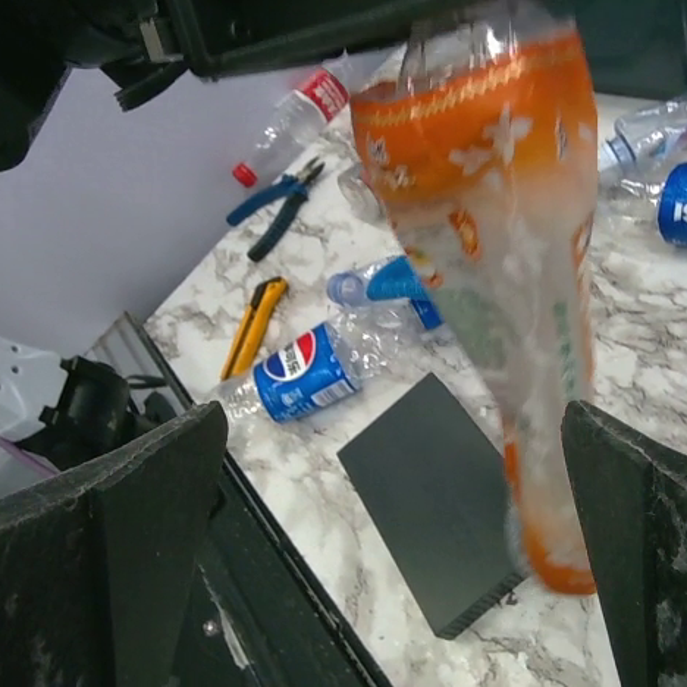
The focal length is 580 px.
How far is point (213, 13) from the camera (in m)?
0.145
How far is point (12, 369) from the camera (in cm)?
44.0
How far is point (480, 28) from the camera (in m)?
0.132
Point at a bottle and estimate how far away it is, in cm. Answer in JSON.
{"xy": [303, 113], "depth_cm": 75.5}
